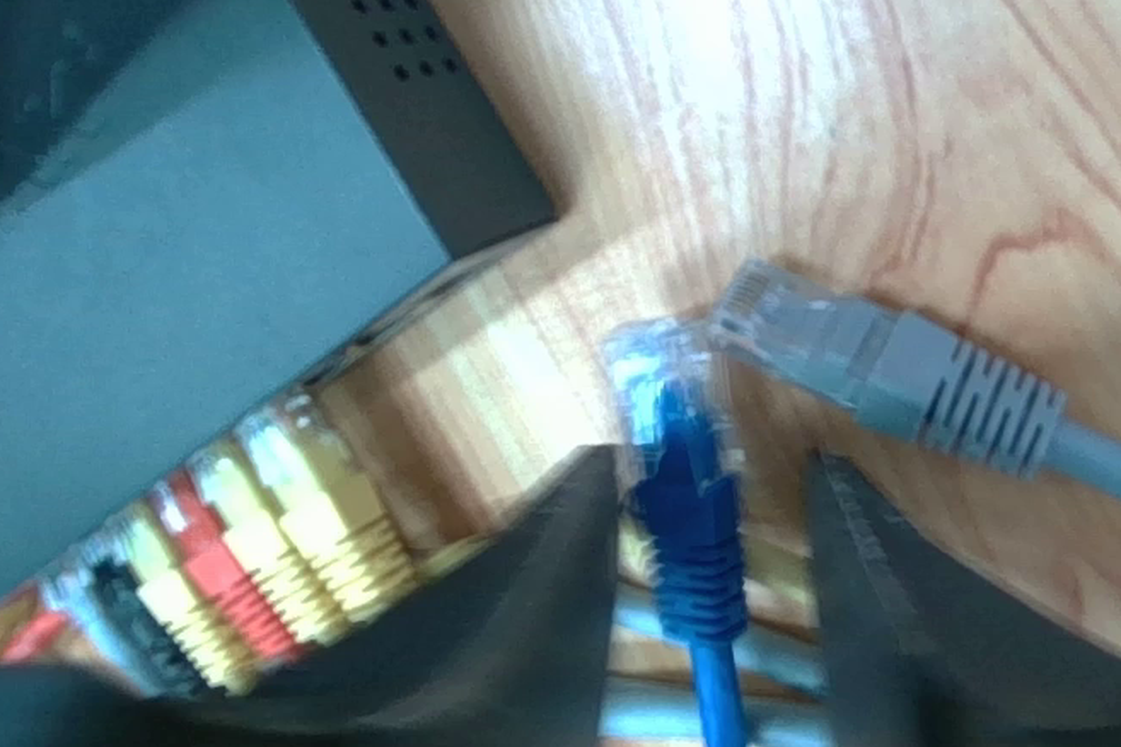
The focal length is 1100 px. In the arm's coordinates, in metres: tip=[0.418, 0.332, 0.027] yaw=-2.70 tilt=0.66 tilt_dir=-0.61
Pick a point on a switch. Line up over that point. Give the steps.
Switch: pixel (34, 220)
Spot straight below the gripper: (722, 471)
Gap right in the picture ~ -0.103 m
Gap up in the picture ~ 0.031 m
Picture right, in the arm's axes = (cos(yaw), sin(yaw)) = (cos(-2.70), sin(-2.70)) = (-0.904, -0.427)
Picture up, in the arm's axes = (-sin(yaw), cos(yaw)) = (0.427, -0.904)
Move = gap right * picture right + gap up * picture up = -0.103 * (-0.904, -0.427) + 0.031 * (0.427, -0.904) = (0.106, 0.016) m
Target = tip + move = (0.418, 0.332) + (0.106, 0.016) = (0.524, 0.348) m
Length of the move = sqrt(0.106**2 + 0.016**2) = 0.107 m
Lined up before the move (within 0.02 m)? 0.107 >= 0.02, so no
